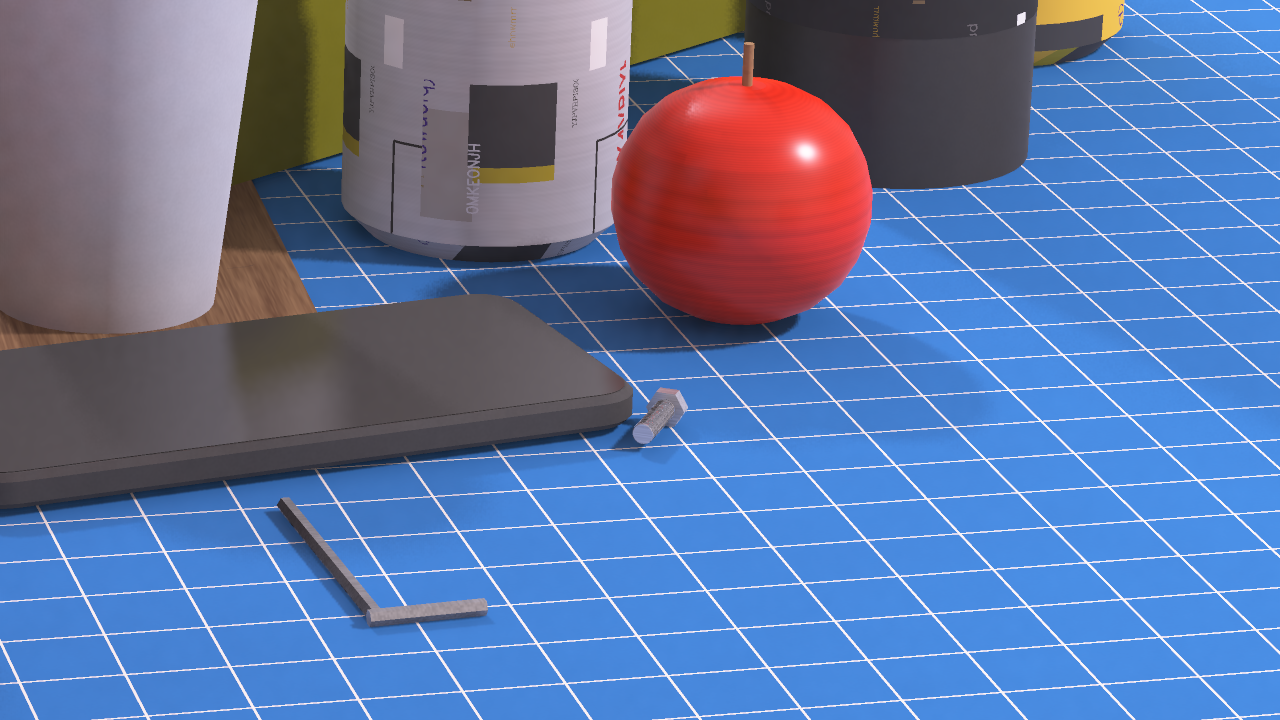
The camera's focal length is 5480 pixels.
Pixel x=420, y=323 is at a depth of one hundred twenty-six centimetres.
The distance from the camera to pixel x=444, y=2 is one hundred thirty-one centimetres.
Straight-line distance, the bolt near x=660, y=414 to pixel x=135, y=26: fifteen centimetres.
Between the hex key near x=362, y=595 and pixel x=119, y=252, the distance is seventeen centimetres.
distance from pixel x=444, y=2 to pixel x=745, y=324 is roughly eleven centimetres
